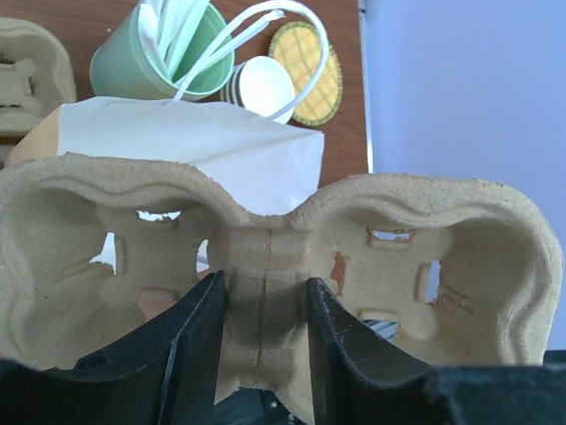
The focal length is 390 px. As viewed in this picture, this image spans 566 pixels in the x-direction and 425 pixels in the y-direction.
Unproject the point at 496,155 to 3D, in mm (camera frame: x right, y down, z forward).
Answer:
(392, -104, 708)

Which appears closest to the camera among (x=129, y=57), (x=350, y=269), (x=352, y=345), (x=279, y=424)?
(x=352, y=345)

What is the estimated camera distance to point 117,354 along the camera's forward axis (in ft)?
0.247

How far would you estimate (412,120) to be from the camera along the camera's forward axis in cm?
82.7

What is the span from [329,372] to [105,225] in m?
0.138

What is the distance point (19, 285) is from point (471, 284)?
17.8cm

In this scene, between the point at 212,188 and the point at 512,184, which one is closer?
the point at 212,188

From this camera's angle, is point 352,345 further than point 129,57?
No

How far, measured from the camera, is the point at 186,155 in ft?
0.926

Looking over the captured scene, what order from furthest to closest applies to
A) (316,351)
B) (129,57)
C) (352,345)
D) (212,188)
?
1. (129,57)
2. (212,188)
3. (316,351)
4. (352,345)

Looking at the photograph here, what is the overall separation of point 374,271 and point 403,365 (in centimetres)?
10.8

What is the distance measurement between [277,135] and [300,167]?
0.114 feet

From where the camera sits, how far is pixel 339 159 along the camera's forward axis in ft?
2.540

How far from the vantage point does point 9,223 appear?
141 mm

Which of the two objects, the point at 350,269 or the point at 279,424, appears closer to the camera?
the point at 350,269

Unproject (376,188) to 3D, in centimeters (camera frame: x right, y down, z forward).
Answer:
(3.1, -0.8, 13.1)

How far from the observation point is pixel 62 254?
6.37 inches

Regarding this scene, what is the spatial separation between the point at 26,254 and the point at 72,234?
0.021 m

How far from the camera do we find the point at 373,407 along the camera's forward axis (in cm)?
4.8

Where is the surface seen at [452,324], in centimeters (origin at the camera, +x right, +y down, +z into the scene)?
(7.4, 4.9, 16.9)

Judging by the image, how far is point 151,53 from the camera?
0.372 metres

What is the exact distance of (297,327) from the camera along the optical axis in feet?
0.484

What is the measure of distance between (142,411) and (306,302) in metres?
0.084
